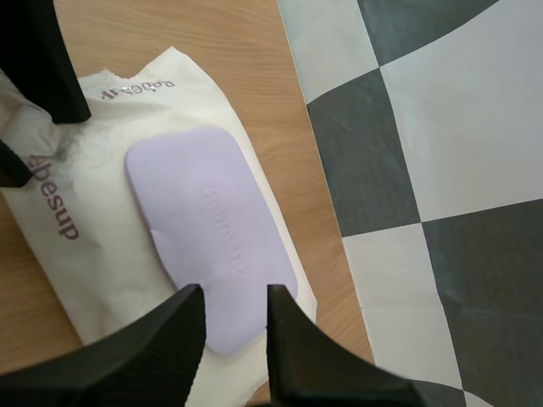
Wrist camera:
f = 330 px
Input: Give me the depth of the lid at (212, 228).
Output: About 16.4 centimetres from the camera.
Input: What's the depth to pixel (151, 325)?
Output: About 8.0 centimetres.
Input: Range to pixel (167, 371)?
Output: Close to 8.1 centimetres.
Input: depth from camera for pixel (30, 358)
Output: Pixel (30, 358) sits about 16.3 centimetres away.
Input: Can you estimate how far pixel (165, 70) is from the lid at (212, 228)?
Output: About 10.7 centimetres apart.
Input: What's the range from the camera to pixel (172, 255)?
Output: Looks like 14.9 centimetres.
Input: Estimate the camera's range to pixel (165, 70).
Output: It's roughly 20.0 centimetres from the lens.
